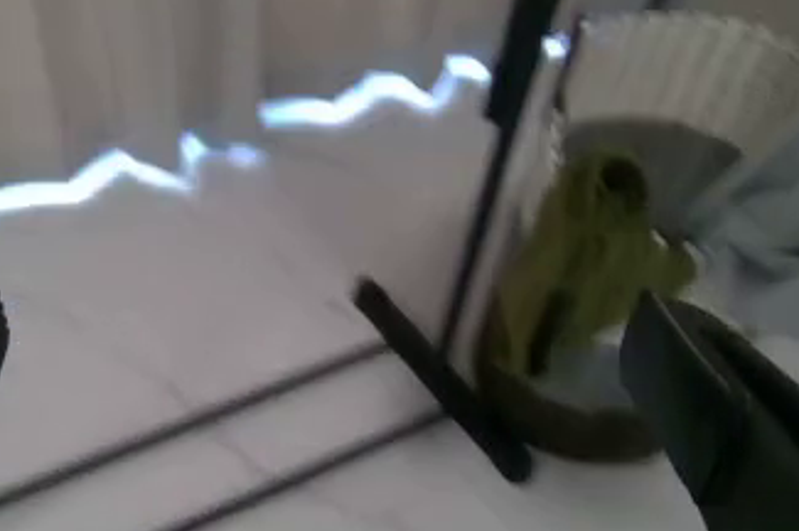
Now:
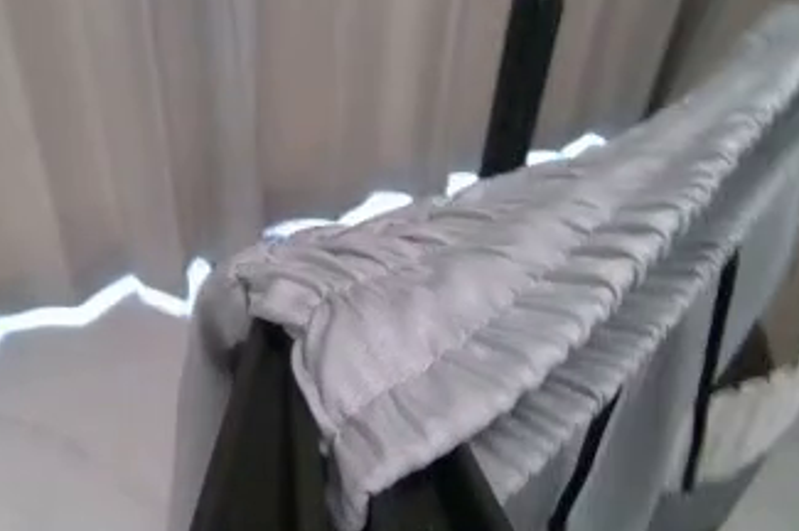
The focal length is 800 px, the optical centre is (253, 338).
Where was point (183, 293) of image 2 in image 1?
[176, 168]
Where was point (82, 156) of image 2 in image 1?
[77, 15]
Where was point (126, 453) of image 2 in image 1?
[118, 326]
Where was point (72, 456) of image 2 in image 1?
[63, 327]
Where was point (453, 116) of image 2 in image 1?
out of view
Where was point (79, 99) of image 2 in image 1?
out of view
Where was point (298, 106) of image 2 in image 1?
out of view
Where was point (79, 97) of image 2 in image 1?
out of view
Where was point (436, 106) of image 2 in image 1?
out of view
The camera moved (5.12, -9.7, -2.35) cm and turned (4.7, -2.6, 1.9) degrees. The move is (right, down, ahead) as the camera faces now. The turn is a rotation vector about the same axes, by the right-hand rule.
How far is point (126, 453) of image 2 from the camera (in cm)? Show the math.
Match in image 1: (118, 326)
Lens distortion: small
Corrected for the turn = (118, 326) rotated by (-4.7, 2.6, -1.9) degrees = (156, 395)
Parallax in y = 395 - 453 = -58 px
Pixels from centre = 395 - 338 = 57 px
Depth = (focal length * move down - pixels from centre * move ahead) / parallax = (800 * (-9.7) - 57 * (-2.35)) / (-58) = (-7760 - (-133.95)) / (-58) = -7626.05 / (-58) = 131.5 cm
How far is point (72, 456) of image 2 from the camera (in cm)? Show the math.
Match in image 1: (63, 327)
Lens distortion: small
Corrected for the turn = (63, 327) rotated by (-4.7, 2.6, -1.9) degrees = (101, 398)
Parallax in y = 398 - 456 = -58 px
Pixels from centre = 398 - 338 = 60 px
Depth = (focal length * move down - pixels from centre * move ahead) / parallax = (800 * (-9.7) - 60 * (-2.35)) / (-58) = (-7760 - (-141)) / (-58) = -7619 / (-58) = 131.4 cm
